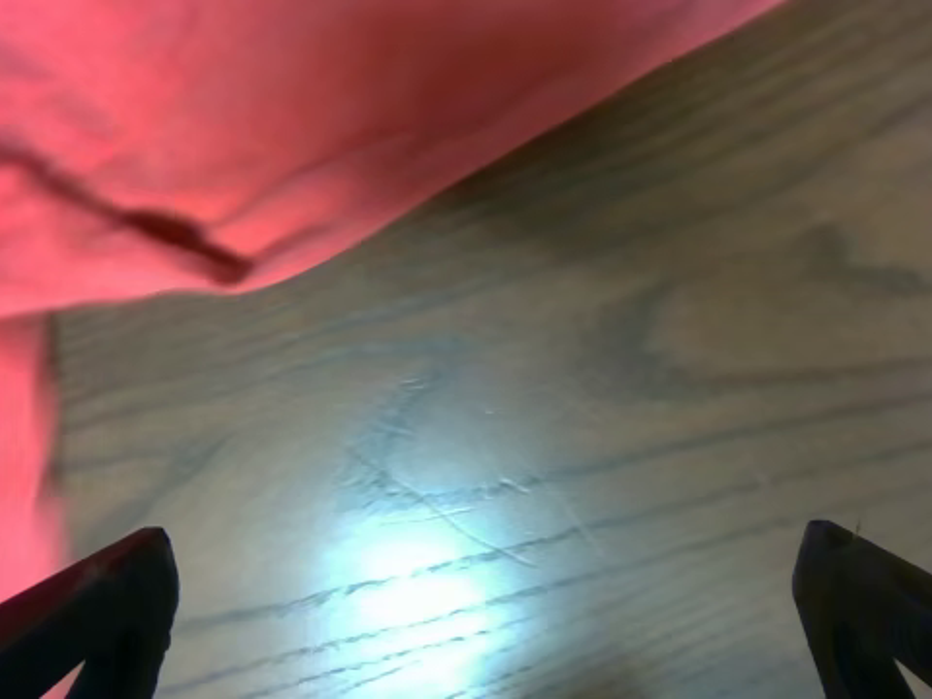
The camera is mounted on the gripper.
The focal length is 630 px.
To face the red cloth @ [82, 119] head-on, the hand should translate 130 mm to the left and 54 mm up.
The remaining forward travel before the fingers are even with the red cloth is 143 mm.
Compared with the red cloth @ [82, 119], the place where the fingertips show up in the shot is lower.
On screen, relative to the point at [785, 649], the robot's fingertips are higher.
